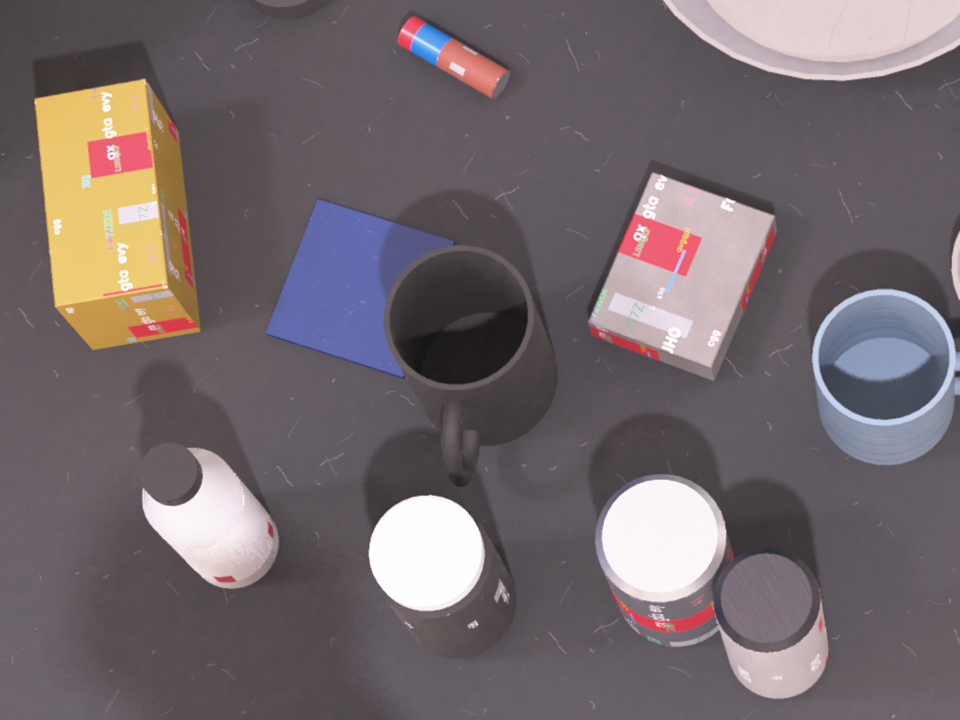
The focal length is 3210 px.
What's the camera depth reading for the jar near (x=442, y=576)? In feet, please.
approximately 5.3ft
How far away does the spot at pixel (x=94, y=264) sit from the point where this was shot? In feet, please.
approximately 5.7ft
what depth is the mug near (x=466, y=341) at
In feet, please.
approximately 5.8ft
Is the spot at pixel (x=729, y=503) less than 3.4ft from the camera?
nope
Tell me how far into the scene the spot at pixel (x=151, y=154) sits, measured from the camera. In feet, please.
approximately 5.7ft
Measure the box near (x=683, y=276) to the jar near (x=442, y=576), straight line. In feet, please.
approximately 0.8ft
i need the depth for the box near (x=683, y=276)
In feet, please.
approximately 5.7ft
